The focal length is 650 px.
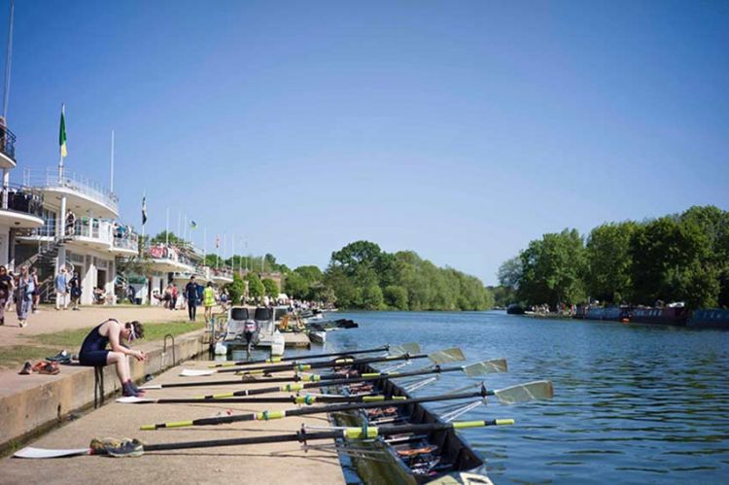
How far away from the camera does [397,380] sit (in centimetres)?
1988

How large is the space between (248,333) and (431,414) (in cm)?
1434

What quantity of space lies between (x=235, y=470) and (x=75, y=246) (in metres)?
41.7

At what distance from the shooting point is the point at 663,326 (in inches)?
2805

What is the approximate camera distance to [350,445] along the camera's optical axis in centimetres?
950

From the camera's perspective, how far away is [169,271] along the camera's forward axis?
249 ft

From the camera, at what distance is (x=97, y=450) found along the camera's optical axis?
7621mm

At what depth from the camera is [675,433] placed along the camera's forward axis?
13312mm

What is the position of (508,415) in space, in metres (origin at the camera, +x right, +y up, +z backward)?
(3.33, -3.99, -14.99)

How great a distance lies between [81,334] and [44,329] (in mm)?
1967

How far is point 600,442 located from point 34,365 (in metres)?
10.3

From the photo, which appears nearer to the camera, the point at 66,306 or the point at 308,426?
the point at 308,426

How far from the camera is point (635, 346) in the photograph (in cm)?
3834

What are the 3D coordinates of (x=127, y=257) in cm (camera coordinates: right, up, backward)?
(-2133, -131, -5859)

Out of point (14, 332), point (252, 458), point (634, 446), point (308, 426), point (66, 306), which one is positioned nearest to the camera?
point (252, 458)

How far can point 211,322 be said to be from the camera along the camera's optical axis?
87.9ft

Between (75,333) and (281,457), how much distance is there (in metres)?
13.4

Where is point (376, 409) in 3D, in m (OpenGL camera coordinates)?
(0.23, -3.15, -12.27)

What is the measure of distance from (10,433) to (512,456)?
25.6ft

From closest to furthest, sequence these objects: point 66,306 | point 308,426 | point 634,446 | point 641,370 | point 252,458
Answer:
point 252,458 < point 308,426 < point 634,446 < point 641,370 < point 66,306

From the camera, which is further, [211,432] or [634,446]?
[634,446]

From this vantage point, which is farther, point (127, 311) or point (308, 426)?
point (127, 311)

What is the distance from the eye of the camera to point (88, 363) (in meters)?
11.5
